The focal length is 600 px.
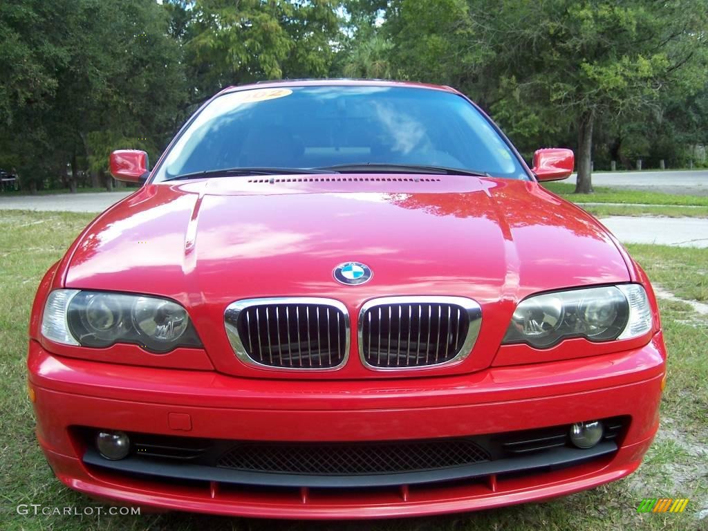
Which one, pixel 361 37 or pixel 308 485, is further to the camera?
pixel 361 37

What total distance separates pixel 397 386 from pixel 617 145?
176 feet

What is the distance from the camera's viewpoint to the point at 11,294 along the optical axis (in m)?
4.91

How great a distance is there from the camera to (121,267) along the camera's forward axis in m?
1.75

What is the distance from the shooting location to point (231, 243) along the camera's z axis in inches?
71.8

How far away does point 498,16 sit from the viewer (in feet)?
58.7

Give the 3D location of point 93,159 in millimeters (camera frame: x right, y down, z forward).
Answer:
(-11817, -4818, 27312)

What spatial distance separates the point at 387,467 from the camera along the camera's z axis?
1655mm

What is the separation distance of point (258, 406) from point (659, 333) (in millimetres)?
1264

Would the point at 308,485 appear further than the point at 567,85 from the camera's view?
No

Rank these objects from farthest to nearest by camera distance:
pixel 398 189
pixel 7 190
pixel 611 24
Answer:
pixel 7 190
pixel 611 24
pixel 398 189

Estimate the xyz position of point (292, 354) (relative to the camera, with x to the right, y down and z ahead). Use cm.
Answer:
(-17, 24, 162)

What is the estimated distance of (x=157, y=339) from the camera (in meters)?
1.66

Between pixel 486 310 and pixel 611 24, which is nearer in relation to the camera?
pixel 486 310

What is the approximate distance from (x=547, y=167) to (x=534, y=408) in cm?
193

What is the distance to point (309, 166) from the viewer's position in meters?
2.67

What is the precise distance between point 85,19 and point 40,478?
20.7 m

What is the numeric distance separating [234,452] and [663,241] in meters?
7.32

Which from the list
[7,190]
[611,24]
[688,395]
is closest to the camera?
[688,395]

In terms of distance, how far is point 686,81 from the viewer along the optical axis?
638 inches

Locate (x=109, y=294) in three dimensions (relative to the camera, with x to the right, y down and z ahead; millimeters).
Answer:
(-693, 81, 1707)

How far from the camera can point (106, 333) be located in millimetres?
1682

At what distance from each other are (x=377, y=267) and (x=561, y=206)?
3.29ft
